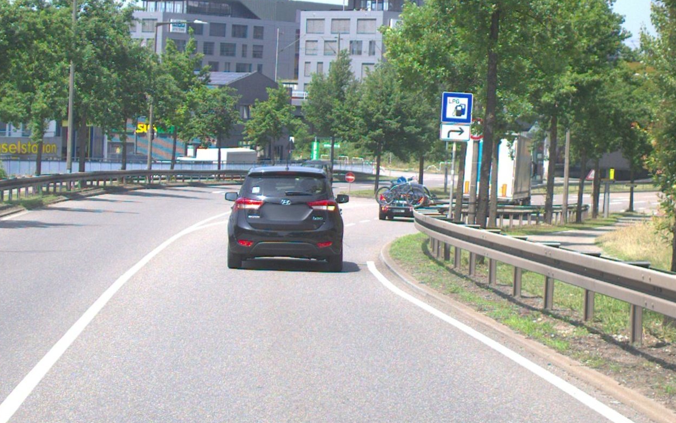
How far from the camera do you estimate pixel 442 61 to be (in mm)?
39922

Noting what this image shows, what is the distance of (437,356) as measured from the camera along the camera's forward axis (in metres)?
15.2

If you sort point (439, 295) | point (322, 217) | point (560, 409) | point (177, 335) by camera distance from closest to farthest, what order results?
point (560, 409) < point (177, 335) < point (439, 295) < point (322, 217)

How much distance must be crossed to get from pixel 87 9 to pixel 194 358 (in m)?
52.0

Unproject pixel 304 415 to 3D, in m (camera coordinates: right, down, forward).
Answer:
(-0.21, 1.24, 11.33)

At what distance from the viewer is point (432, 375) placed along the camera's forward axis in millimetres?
13943

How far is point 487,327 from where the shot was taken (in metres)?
18.1

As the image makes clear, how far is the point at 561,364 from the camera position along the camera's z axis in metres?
14.8

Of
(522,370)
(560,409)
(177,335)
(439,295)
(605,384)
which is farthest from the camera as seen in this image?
(439,295)

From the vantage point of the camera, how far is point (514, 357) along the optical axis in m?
15.2

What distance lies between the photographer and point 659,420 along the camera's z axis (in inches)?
452

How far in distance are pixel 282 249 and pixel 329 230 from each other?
75cm

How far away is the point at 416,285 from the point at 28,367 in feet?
37.2

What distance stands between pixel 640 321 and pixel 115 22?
6143cm

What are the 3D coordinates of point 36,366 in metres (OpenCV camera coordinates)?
(-2.27, 1.16, 13.86)

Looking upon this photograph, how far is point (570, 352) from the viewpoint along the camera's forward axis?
50.3ft

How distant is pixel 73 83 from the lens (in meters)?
64.5

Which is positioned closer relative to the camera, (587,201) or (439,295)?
(439,295)

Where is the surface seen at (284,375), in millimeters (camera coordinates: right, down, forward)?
(-393, 1196, 13542)

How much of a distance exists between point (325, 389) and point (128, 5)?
6646 cm

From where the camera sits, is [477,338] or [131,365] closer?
[131,365]

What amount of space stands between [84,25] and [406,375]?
53403mm

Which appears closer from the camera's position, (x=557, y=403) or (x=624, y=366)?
(x=557, y=403)
